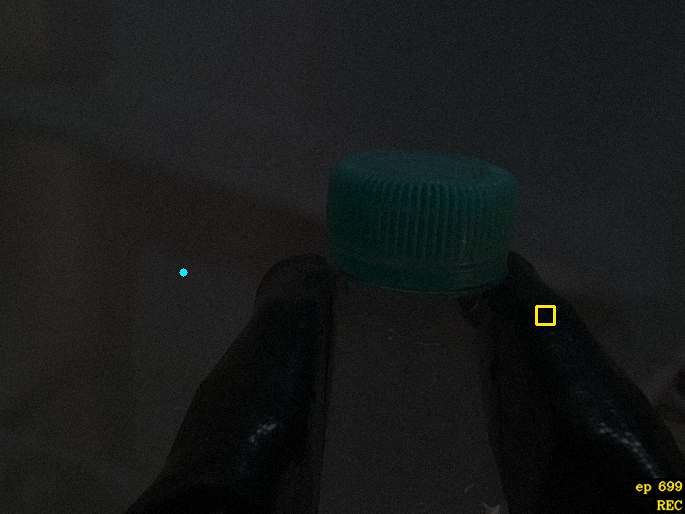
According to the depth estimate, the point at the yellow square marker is 2.8 inches from the camera.
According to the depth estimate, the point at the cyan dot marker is 12.3 inches from the camera.
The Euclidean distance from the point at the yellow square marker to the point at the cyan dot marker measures 10.7 inches.
